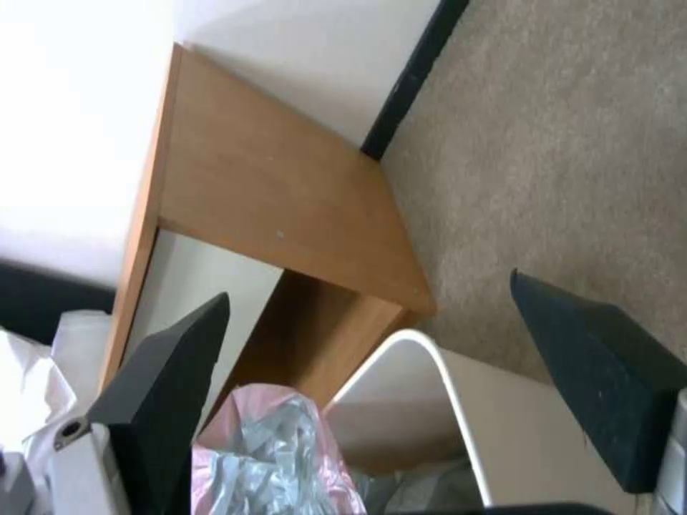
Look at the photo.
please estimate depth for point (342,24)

~0.620 metres.

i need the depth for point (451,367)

~0.233 metres.

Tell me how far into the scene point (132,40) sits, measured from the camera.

~0.552 metres.

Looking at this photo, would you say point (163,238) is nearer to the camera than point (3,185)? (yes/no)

Yes.

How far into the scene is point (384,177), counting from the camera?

~0.758 metres.

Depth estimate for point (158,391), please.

~0.082 metres.

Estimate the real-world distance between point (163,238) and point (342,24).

~0.435 metres.

